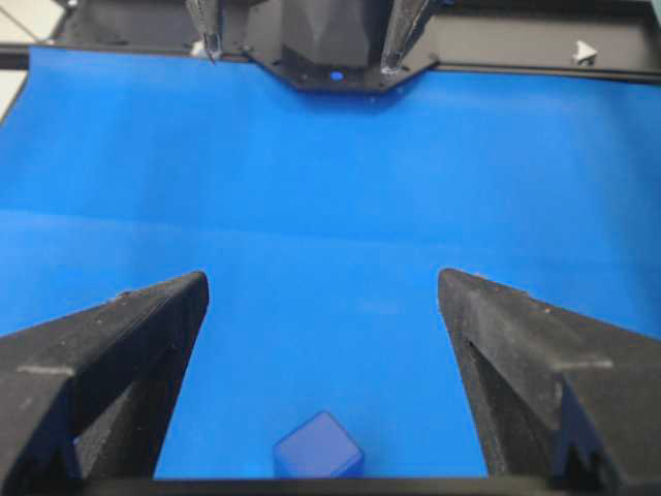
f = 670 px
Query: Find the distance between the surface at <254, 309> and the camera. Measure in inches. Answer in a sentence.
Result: Relative to the camera, the surface at <254, 309> sits at a depth of 19.1 inches.
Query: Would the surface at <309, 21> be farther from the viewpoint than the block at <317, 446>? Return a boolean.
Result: true
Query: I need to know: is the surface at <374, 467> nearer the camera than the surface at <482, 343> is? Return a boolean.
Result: false
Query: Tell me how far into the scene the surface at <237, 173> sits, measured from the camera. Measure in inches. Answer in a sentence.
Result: The distance between the camera and the surface at <237, 173> comes out to 22.9 inches.
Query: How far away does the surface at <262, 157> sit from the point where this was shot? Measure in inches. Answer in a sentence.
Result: The surface at <262, 157> lies at roughly 23.5 inches from the camera.
